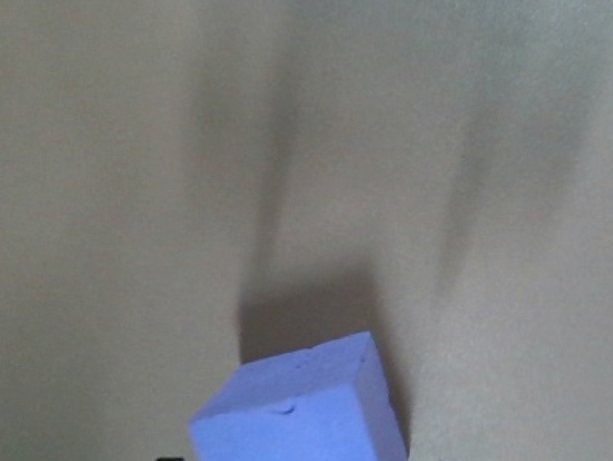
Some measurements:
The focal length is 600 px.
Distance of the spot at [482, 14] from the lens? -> 216mm
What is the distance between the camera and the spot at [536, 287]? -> 224mm
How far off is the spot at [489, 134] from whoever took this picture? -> 221mm
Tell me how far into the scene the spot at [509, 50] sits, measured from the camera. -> 216mm
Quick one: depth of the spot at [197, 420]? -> 193mm
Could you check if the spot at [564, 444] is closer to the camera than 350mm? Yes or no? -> Yes
